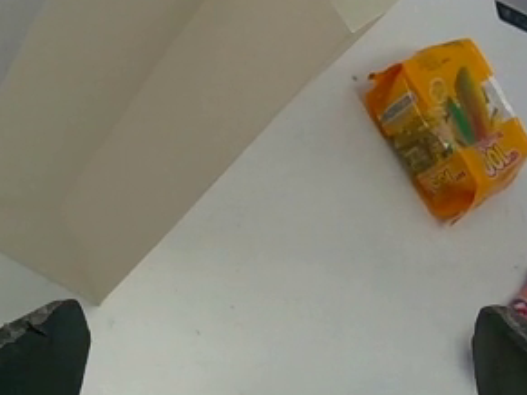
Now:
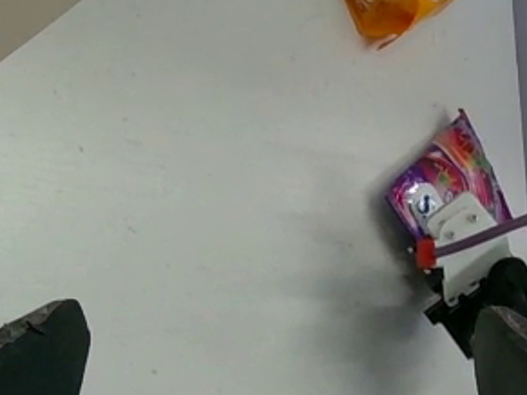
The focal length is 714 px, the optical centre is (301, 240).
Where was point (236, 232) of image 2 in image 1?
[333, 392]
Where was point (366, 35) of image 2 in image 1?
[439, 215]
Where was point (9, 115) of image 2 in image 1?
[143, 310]
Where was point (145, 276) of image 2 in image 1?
out of view
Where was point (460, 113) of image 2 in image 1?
out of view
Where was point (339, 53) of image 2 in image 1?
[415, 233]
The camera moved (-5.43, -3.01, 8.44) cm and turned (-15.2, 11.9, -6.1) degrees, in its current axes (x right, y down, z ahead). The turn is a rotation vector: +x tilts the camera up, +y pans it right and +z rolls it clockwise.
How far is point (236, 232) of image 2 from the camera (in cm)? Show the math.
Match in image 1: (333, 392)
Lens distortion: small
Without the rotation = (333, 392) rotated by (15.2, -11.9, 6.1) degrees = (178, 195)
Shift in x = 178 − 236 = -58 px
Pixels from centre = 178 − 301 = -123 px
Depth = (focal length × move right − pixels from centre × move ahead) ÷ shift = (714 × (-5.43) − (-123) × 8.44) ÷ (-58) = (-3877.02 − (-1038.12)) ÷ (-58) = -2838.9 ÷ (-58) = 48.9 cm
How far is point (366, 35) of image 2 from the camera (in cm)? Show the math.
Match in image 1: (439, 215)
Lens distortion: small
Without the rotation = (439, 215) rotated by (15.2, -11.9, 6.1) degrees = (303, 28)
Shift in x = 303 − 366 = -63 px
Pixels from centre = 303 − 301 = 2 px
Depth = (focal length × move right − pixels from centre × move ahead) ÷ shift = (714 × (-5.43) − 2 × 8.44) ÷ (-63) = (-3877.02 − 16.88) ÷ (-63) = -3893.9 ÷ (-63) = 61.8 cm
